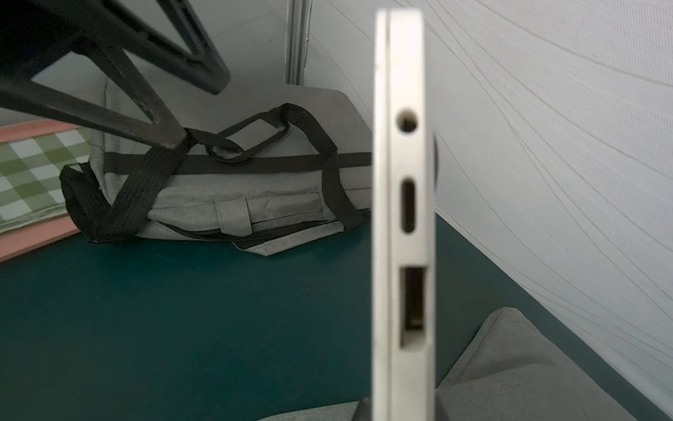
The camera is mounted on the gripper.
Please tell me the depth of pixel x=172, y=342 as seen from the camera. 40.1 cm
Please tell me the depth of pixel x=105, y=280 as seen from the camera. 44.0 cm
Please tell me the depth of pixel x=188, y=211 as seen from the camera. 46.7 cm
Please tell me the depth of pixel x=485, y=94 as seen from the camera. 46.1 cm
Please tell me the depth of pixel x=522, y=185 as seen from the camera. 45.4 cm
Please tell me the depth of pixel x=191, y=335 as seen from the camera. 41.0 cm
